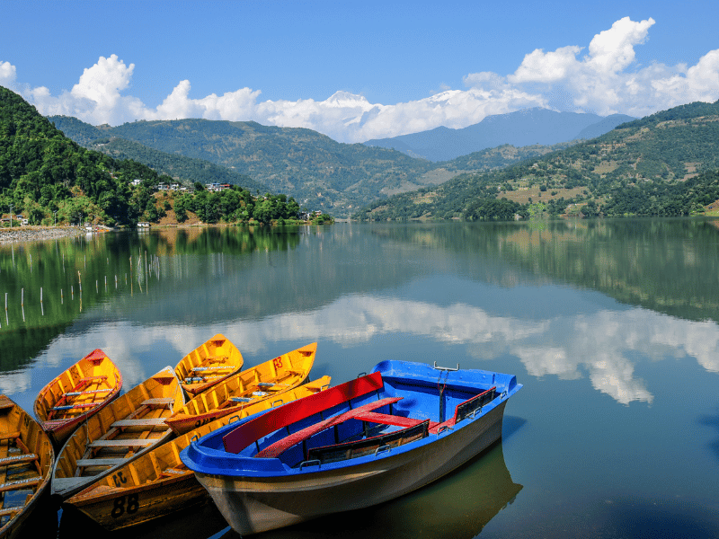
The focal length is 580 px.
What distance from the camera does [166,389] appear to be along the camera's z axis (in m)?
15.2

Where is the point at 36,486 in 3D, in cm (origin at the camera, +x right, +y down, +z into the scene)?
(-608, 409, 1080)

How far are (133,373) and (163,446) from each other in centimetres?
1168

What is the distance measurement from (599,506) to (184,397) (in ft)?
34.7

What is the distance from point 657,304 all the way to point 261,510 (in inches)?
1230

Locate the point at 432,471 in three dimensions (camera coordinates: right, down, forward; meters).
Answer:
(1.58, 4.37, 12.64)

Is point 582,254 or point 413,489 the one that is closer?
point 413,489

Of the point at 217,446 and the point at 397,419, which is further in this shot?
the point at 397,419

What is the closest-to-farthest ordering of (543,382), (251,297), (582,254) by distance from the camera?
1. (543,382)
2. (251,297)
3. (582,254)

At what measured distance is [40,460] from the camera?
1147 cm

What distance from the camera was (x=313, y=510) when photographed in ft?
35.5

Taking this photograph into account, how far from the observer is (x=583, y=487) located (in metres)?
13.0

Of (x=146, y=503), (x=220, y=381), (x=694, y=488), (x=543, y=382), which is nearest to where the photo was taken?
(x=146, y=503)

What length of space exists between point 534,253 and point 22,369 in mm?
60758

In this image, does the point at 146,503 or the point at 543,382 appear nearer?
the point at 146,503

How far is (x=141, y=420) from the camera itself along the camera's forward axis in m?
13.4

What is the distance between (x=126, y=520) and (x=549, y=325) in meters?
23.6

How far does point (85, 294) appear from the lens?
134 ft

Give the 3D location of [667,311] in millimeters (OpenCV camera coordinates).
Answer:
(16983, 2318, 32593)

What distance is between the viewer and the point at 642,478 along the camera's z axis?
44.1ft

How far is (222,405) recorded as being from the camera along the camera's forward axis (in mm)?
14806

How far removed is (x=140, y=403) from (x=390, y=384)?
21.5 ft

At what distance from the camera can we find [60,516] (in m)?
11.2
